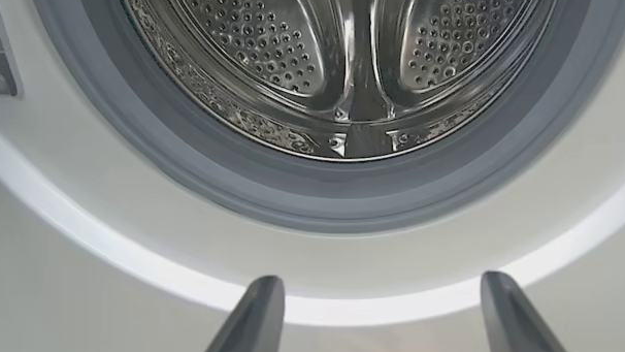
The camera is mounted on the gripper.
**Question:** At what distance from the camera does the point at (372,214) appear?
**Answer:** 35 cm.

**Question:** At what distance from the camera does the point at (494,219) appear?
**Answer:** 34 cm.

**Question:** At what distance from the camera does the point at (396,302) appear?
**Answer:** 37 cm.

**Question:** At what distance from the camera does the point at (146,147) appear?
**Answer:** 34 cm.

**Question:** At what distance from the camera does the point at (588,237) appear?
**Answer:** 32 cm.

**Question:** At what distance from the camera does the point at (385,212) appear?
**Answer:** 35 cm.

